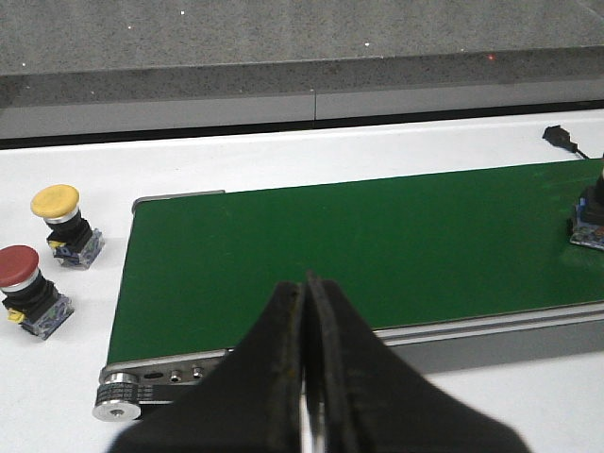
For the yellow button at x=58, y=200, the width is 37 millimetres.
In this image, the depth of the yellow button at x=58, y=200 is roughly 393 millimetres.
